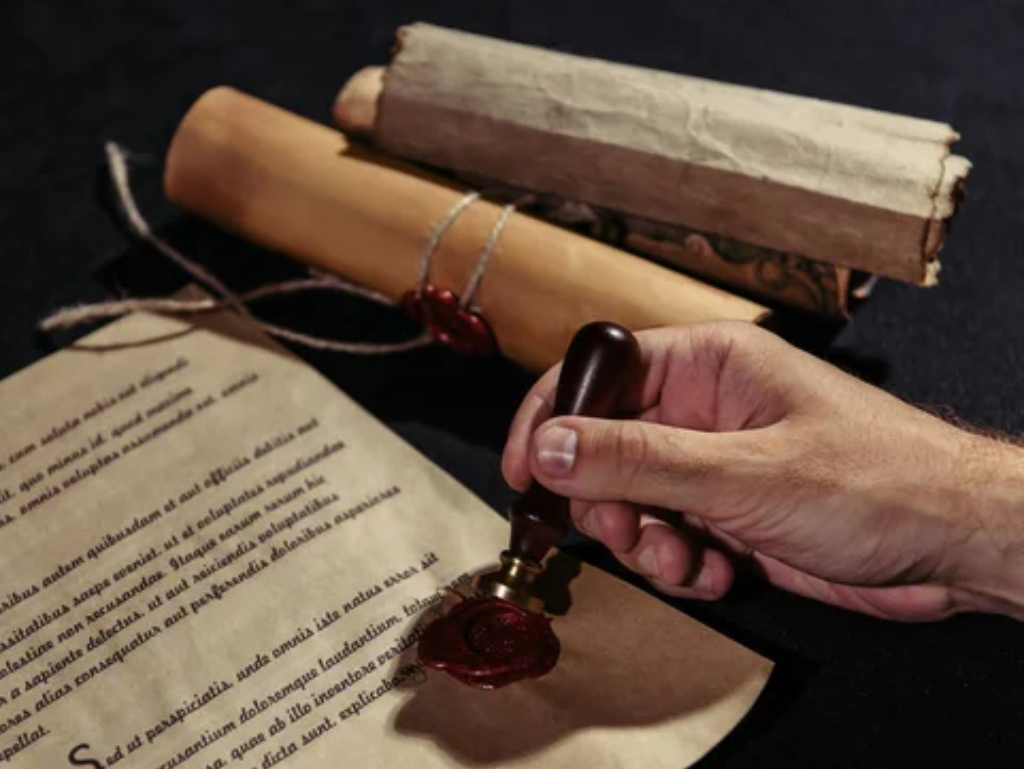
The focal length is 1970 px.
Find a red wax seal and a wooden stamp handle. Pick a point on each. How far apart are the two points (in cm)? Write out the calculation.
Red wax seal: pixel (488, 644), depth ≈ 61.7 cm
Wooden stamp handle: pixel (584, 399), depth ≈ 60.2 cm
Offset in the image plane ≈ 8.2 cm
Depth offset = 61.7 − 60.2 = 1.5 cm
Straight-line distance = √(offset in the image plane² + depth offset²) = √(8.2² + 1.5²) = 8.3 cm
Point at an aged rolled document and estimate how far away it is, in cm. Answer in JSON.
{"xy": [675, 160], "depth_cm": 67.7}
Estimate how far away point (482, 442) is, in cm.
69.2
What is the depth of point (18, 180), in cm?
79.3
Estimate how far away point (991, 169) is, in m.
0.77
